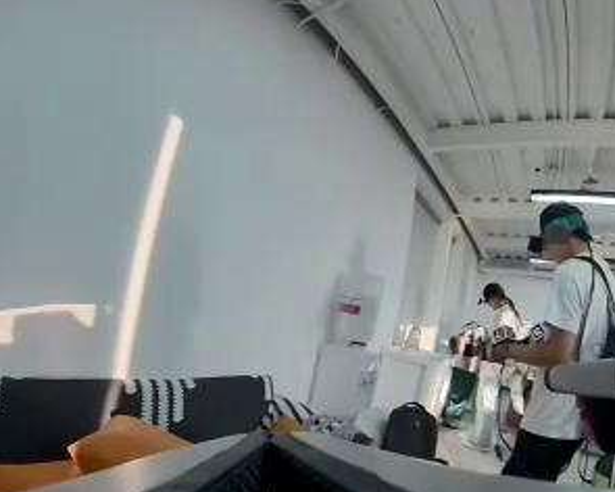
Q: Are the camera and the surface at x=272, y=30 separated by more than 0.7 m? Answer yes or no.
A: Yes.
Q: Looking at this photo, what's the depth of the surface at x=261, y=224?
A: ~1.51 m.
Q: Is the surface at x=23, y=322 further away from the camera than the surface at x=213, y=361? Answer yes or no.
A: No.
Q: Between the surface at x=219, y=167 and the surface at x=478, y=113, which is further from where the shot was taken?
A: The surface at x=478, y=113.
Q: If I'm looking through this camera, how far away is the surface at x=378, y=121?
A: ~2.49 m.
